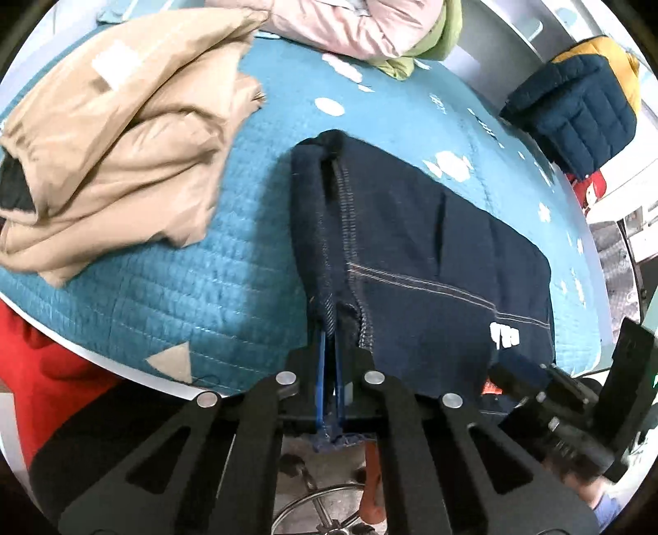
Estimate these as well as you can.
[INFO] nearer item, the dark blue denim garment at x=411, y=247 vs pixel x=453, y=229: dark blue denim garment at x=411, y=247
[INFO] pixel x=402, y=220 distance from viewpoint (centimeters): 20.7
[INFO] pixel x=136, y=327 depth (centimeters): 13.6
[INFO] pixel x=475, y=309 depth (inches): 8.2
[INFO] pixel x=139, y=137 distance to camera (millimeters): 103
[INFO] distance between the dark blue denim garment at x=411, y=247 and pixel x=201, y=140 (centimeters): 17.4
